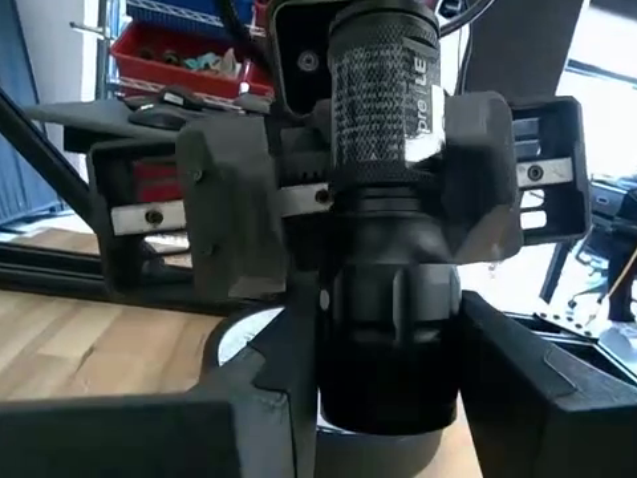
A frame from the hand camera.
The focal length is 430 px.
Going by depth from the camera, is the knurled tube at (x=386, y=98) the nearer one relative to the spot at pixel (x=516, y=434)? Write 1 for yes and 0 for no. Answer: 0
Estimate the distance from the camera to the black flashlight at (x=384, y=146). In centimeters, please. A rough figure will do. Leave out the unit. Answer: 10
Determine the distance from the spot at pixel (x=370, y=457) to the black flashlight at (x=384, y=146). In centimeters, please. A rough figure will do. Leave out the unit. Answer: 23
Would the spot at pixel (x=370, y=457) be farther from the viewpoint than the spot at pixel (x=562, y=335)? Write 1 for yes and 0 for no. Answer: 0
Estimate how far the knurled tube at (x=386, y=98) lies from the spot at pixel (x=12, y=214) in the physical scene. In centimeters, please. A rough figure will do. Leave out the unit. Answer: 261
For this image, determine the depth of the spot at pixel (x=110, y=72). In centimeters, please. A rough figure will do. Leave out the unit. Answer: 211
